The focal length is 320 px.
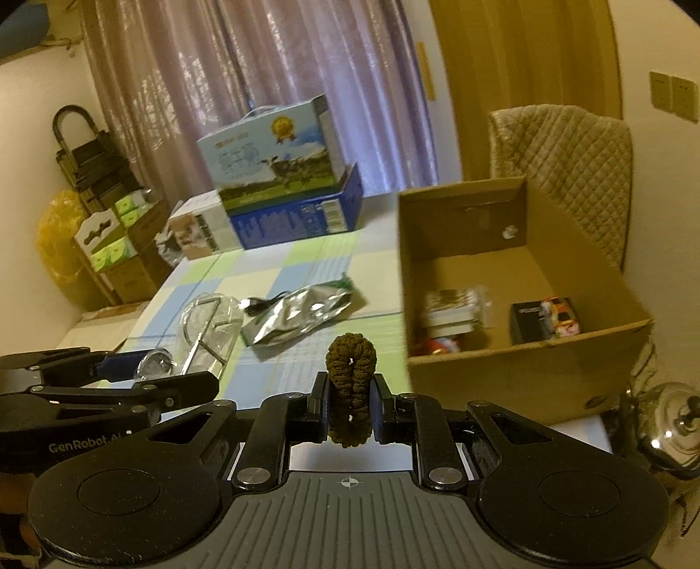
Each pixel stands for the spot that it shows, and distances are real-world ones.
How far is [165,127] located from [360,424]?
2.08 m

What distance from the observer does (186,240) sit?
0.78 m

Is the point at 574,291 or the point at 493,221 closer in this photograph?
the point at 574,291

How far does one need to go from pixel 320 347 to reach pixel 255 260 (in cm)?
34.9

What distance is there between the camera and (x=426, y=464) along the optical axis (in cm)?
6.1

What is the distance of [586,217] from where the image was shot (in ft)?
2.24

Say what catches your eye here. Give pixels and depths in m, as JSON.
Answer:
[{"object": "toy car", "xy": [559, 312], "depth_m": 0.297}]

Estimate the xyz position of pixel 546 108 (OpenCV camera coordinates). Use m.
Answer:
(0.474, -0.467, 0.575)

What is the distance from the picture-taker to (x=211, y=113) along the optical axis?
1.46 meters

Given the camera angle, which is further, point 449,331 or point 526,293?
point 526,293

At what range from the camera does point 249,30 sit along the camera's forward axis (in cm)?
114.6

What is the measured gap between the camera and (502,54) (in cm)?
53.7

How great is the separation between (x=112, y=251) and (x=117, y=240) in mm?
58

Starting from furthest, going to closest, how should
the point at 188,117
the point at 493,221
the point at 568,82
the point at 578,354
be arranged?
the point at 188,117, the point at 568,82, the point at 493,221, the point at 578,354

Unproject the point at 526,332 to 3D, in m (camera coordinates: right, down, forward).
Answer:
(0.193, 0.031, 0.318)

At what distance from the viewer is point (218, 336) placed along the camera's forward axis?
0.650 feet

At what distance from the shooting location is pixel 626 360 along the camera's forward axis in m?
0.20

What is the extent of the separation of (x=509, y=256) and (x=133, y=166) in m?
2.26
